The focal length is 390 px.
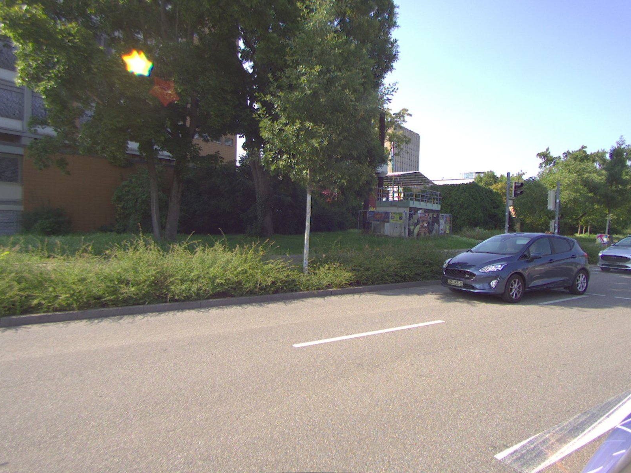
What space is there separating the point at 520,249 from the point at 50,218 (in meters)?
21.8

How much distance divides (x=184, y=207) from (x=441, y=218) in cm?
1682

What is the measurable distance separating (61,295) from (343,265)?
19.6ft

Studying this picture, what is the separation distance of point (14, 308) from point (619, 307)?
1094cm

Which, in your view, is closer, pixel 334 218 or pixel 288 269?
pixel 288 269

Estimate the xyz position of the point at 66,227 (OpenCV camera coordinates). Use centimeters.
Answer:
(-1367, -46, 2149)

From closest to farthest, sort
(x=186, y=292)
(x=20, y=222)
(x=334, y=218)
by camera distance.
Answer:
(x=186, y=292)
(x=20, y=222)
(x=334, y=218)

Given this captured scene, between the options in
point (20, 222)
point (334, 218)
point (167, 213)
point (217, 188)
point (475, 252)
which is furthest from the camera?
point (334, 218)

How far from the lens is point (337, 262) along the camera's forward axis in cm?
967

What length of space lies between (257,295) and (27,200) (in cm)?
1949

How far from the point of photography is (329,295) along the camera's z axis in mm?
8689

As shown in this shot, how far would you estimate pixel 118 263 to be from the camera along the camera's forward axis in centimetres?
757

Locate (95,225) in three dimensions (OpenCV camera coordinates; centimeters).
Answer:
(-1328, -64, 2358)

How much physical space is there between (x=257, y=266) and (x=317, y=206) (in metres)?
24.9

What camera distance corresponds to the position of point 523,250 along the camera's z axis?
28.3 feet

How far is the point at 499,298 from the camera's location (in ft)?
28.4

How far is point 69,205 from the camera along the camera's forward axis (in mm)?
22512

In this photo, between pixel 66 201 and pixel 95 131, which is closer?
pixel 95 131

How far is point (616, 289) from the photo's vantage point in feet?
32.7

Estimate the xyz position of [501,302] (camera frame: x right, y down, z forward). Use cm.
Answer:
(382, 131, 806)

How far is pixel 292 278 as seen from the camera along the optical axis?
9.08m

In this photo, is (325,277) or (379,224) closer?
(325,277)

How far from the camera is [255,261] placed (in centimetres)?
849
